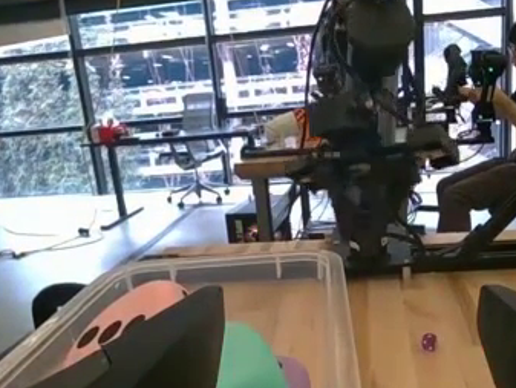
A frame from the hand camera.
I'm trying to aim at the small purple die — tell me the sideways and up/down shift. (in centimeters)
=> Depth aside, aligning with the small purple die needs a move of 11 cm to the right and 24 cm down.
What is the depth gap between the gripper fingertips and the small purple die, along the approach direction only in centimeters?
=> Along the gripper's pointing direction, the small purple die lies ahead of the fingertips by 36 cm.
